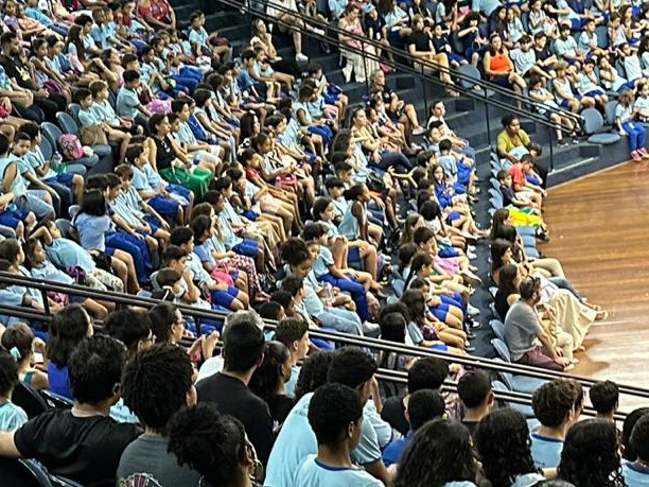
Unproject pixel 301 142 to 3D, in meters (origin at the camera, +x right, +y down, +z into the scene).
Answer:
(-0.22, -0.97, 13.72)

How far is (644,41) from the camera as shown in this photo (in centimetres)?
1825

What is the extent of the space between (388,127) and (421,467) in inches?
432

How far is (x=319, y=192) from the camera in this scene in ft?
42.1

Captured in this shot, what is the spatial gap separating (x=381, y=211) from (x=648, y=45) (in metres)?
6.83

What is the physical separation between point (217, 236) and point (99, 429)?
606 centimetres

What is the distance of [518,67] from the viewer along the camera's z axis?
17.5 meters

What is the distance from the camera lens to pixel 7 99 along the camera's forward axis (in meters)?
11.5

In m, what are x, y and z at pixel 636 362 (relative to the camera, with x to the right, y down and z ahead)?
(2.35, 0.90, 10.77)

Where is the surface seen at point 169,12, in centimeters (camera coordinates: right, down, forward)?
(-171, -253, 1565)

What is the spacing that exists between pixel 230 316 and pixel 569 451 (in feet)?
6.97

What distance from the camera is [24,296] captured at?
8.10 meters

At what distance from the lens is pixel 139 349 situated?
17.2ft

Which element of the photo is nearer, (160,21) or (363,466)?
(363,466)

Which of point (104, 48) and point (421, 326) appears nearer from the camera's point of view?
point (421, 326)

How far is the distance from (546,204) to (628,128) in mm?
2185

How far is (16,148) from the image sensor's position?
10.4 metres

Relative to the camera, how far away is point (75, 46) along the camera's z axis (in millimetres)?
13402

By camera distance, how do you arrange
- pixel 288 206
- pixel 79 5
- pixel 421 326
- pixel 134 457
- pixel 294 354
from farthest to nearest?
pixel 79 5
pixel 288 206
pixel 421 326
pixel 294 354
pixel 134 457

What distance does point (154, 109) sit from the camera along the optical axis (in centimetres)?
1241

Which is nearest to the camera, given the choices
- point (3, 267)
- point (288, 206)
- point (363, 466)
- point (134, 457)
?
point (134, 457)

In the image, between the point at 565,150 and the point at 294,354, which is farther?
the point at 565,150

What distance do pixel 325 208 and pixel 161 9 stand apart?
5.22 metres
